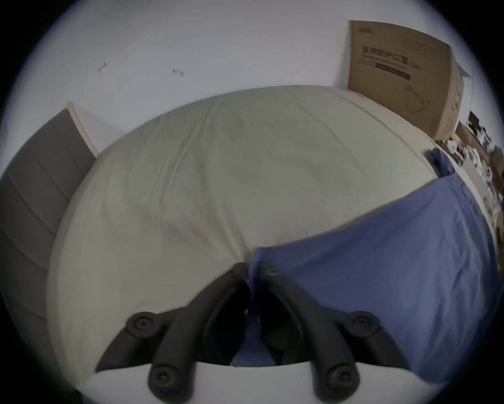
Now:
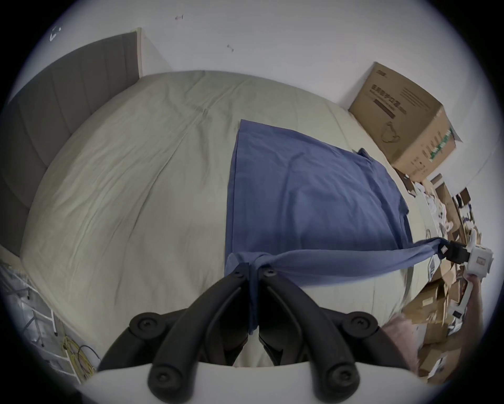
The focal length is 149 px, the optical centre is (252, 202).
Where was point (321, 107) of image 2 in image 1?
[333, 99]
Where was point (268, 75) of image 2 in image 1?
[242, 85]
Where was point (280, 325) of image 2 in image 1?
on the gripper
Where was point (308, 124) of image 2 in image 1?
[356, 138]
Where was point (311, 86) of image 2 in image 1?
[298, 78]
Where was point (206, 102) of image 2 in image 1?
[157, 180]
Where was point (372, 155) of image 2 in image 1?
[423, 142]
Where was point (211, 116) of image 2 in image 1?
[170, 231]
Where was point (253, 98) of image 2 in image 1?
[240, 127]
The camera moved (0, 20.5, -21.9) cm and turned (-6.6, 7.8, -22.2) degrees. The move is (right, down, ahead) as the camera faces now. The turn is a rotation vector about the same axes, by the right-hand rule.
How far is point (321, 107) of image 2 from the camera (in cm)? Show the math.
Match in image 1: (333, 99)
Lens distortion: too large to triangulate
Estimated depth ≈ 61.6 cm
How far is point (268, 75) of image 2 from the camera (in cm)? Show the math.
Match in image 1: (242, 85)
Lens distortion: too large to triangulate
Estimated depth ≈ 70.8 cm
